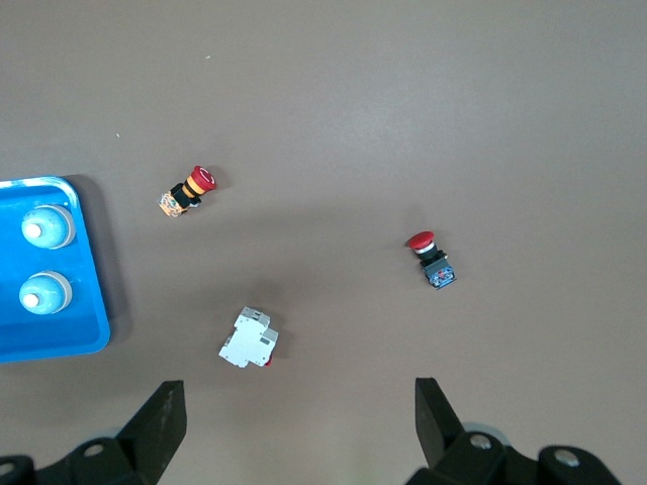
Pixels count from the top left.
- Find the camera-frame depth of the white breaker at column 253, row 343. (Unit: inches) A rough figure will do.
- ~22 inches
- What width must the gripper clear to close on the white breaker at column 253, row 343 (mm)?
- ~60 millimetres
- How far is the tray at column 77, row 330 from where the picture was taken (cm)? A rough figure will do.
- ~60 centimetres
